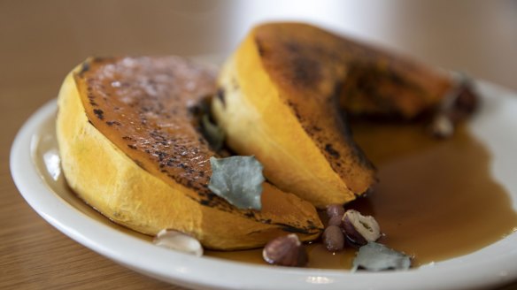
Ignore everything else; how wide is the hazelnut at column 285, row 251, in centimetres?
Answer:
approximately 1.4 cm
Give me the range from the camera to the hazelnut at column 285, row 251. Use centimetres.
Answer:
approximately 28.1 cm
